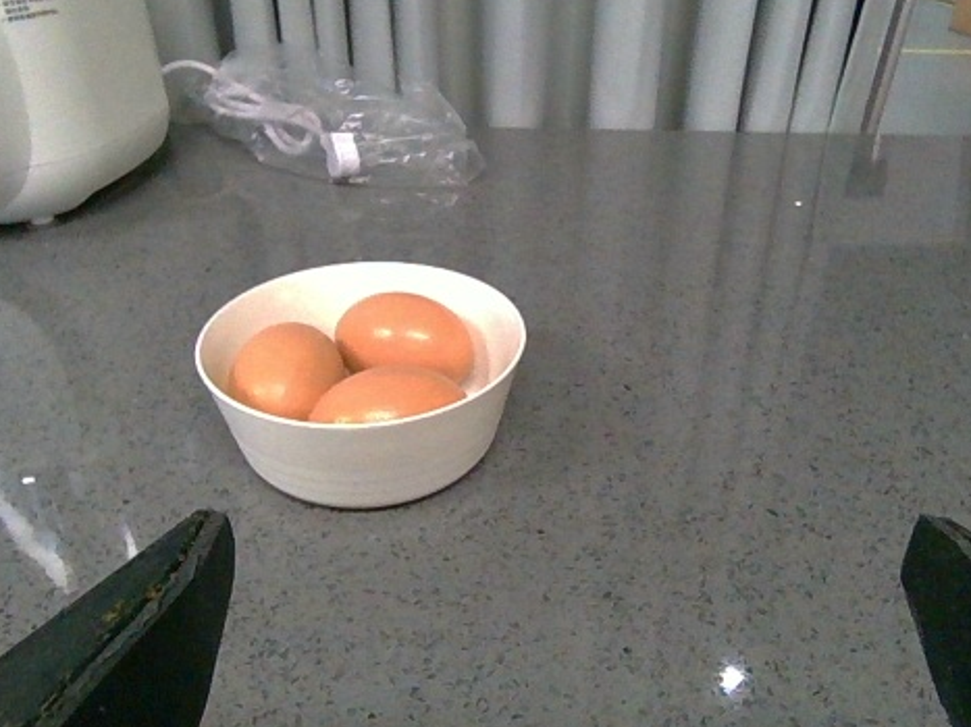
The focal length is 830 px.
To pick up the white bowl at pixel 396,462, how wide is it across? Report lengths in inches. Answer in JSON.
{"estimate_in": 4.2}
How far would I have to move to get from the top egg at pixel 396,327 to the white bowl at pixel 396,462 in a straight line? Report lengths in inches. Answer in JSON.
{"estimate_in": 2.9}
